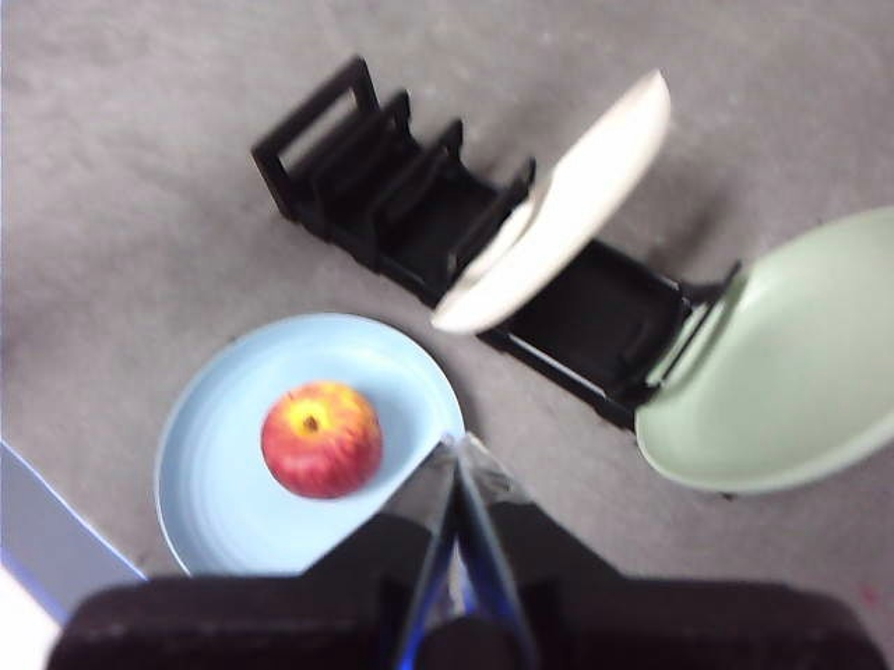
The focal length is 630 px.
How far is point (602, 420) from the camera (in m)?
0.434
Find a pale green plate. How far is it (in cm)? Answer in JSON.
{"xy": [777, 398], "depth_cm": 35.5}
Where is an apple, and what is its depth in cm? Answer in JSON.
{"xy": [321, 433], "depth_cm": 36.7}
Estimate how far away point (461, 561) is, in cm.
11.7
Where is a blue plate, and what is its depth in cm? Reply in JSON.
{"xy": [231, 522], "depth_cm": 40.7}
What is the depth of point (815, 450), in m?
0.286
